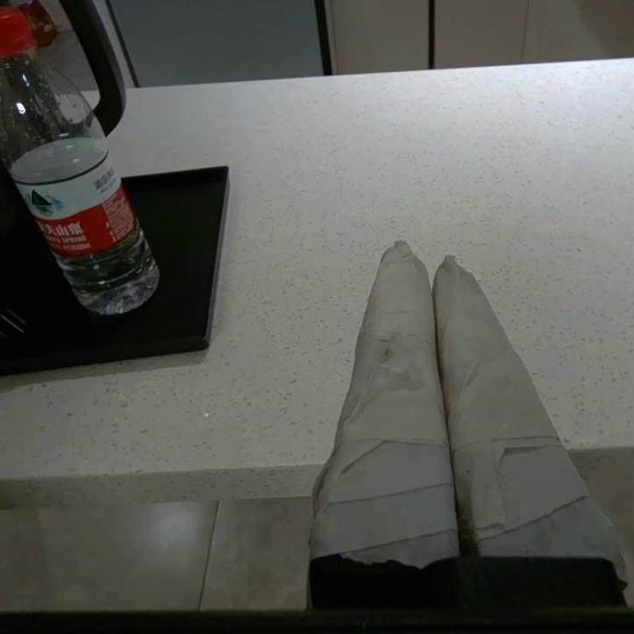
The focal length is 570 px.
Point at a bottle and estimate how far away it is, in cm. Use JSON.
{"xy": [47, 135], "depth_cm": 35.6}
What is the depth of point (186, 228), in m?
0.52
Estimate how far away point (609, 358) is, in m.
0.40
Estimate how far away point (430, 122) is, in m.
0.66
